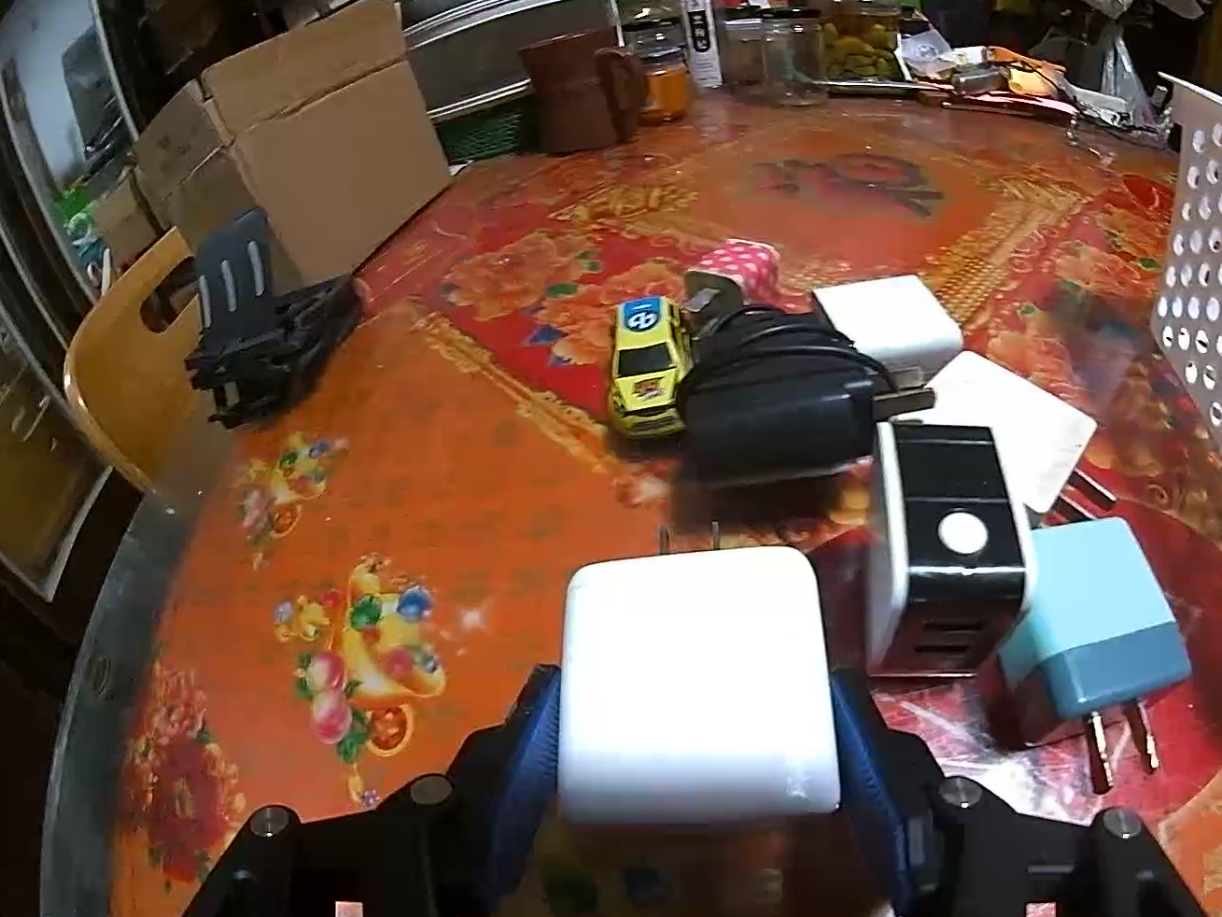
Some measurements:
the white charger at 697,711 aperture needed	5.1 cm.
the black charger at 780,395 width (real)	6.4 cm.
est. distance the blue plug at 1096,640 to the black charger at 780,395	10.1 cm.
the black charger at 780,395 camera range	14.8 cm.
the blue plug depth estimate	10.5 cm.
